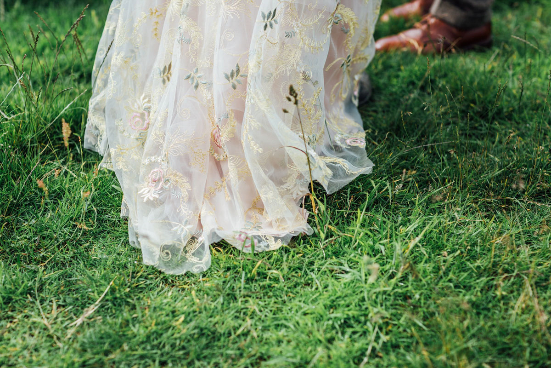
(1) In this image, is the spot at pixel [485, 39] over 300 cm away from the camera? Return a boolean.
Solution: false
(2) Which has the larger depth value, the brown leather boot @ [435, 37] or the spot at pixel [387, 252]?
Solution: the brown leather boot @ [435, 37]
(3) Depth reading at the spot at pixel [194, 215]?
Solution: 114.9 cm
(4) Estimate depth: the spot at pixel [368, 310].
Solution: 104.6 cm
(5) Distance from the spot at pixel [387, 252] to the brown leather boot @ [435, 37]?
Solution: 72.6 cm
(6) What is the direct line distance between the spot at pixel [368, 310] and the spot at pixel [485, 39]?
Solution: 89.4 cm
